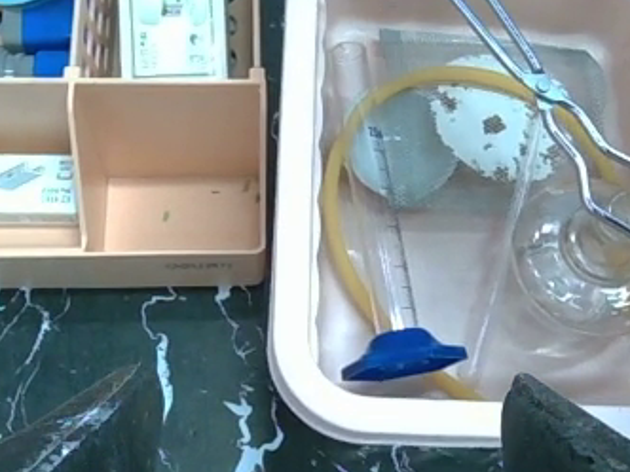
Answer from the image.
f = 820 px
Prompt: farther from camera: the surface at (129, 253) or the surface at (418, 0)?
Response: The surface at (418, 0).

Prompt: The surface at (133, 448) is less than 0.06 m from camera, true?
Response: No.

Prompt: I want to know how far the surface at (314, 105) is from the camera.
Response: About 0.294 m.

